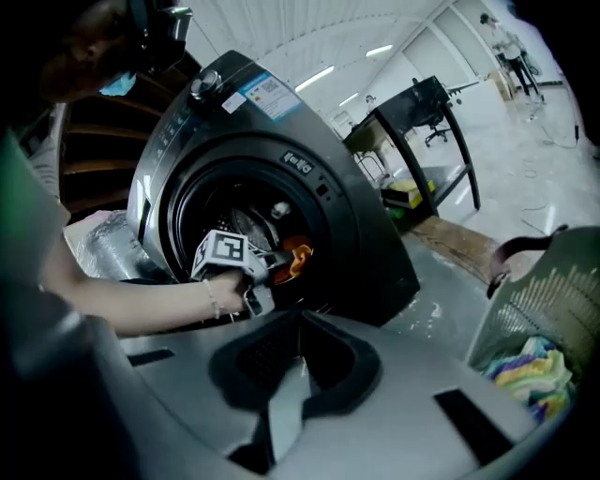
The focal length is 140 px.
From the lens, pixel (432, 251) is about 0.44 metres away.
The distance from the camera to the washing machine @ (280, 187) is 0.25 metres.
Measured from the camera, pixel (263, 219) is 0.71 metres away.
